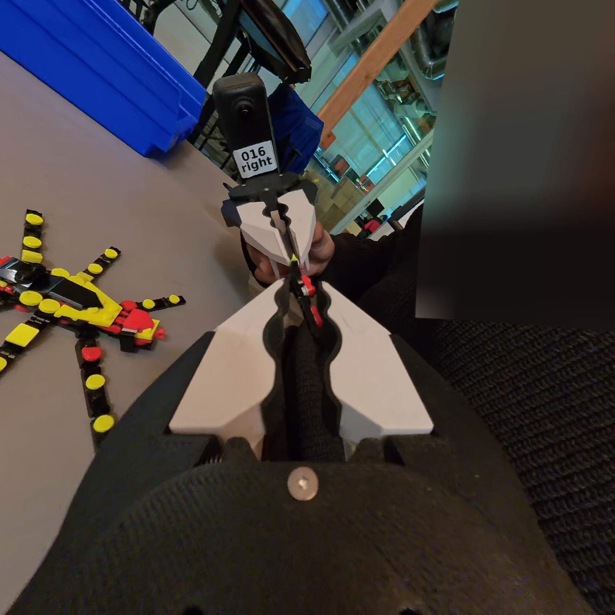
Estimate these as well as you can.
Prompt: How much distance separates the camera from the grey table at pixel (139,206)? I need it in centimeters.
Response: Maybe 28.3 cm.

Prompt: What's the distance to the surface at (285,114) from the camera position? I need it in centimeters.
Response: Its depth is about 219.8 cm.

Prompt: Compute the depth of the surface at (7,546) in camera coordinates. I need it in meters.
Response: 0.095 m or so.

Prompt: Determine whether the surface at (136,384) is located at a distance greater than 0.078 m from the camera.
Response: yep

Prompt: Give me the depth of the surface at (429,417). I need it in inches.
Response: I'd estimate 2.6 in.

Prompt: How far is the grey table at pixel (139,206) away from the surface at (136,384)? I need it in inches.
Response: My estimate is 8.4 in.

